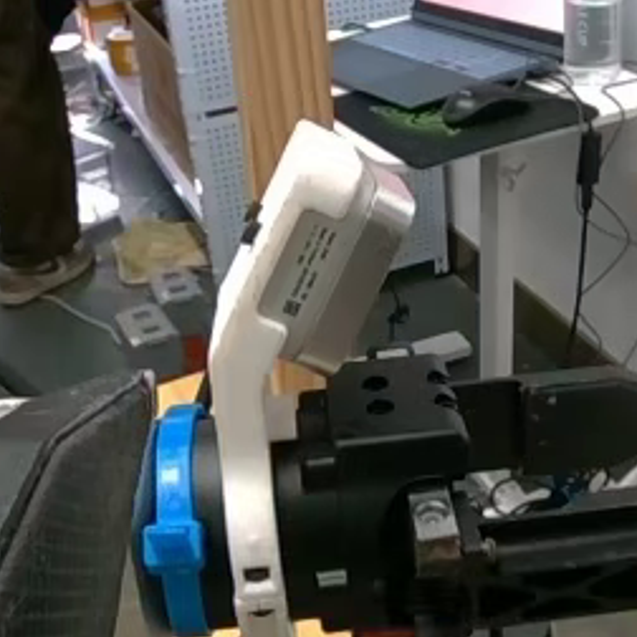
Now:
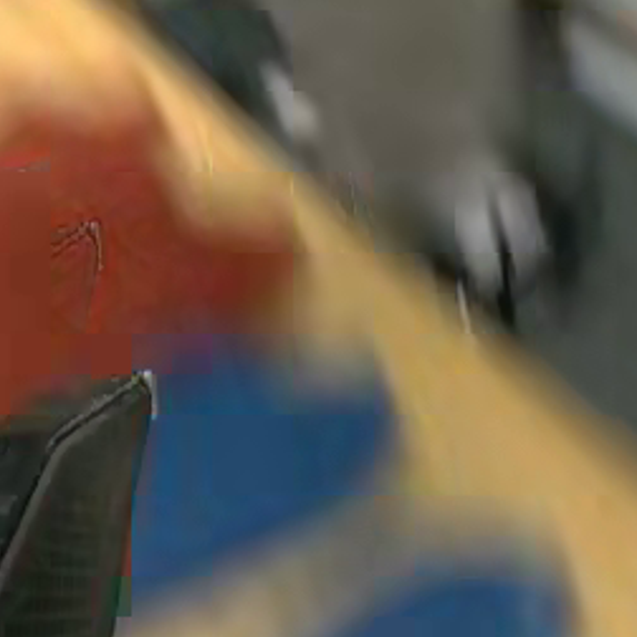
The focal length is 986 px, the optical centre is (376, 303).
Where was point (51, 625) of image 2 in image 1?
on the gripper
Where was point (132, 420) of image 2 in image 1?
on the gripper
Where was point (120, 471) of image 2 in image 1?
on the gripper
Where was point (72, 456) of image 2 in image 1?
on the gripper
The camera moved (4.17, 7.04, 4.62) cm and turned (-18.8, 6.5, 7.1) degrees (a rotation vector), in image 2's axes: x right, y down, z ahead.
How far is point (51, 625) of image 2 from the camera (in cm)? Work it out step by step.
Same point in image 1: it moves with the camera, so can't triangulate
Depth by eye ~ 7.3 cm
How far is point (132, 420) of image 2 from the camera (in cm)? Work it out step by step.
Same point in image 1: it moves with the camera, so can't triangulate
Depth by eye ~ 9.9 cm
